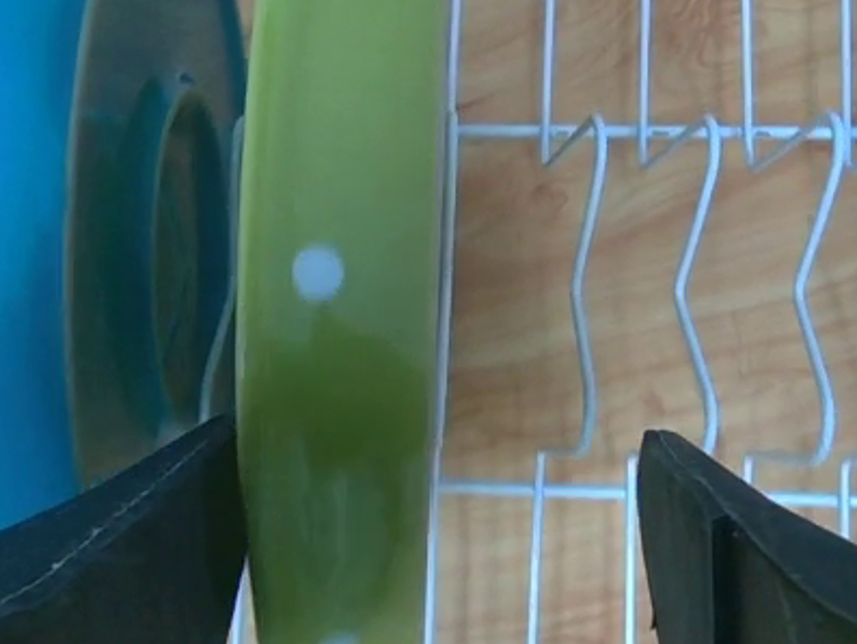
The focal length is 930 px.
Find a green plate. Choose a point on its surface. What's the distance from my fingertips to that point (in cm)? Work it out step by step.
Where the fingertips would meet: at (441, 442), depth ~ 14.9 cm
Green plate: at (337, 279), depth ~ 11.7 cm
Forward = object depth - fingertip depth = 11.7 - 14.9 = -3.2 cm
Right of the fingertips ~ -1.2 cm
Down from the fingertips ~ -2.4 cm
Distance = sqrt(forward**2 + right**2 + down**2) = sqrt((-3.2)**2 + (-1.2)**2 + (-2.4)**2) = 4.2 cm
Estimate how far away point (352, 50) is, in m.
0.120
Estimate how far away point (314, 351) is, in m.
0.118
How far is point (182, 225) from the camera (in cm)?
20.0
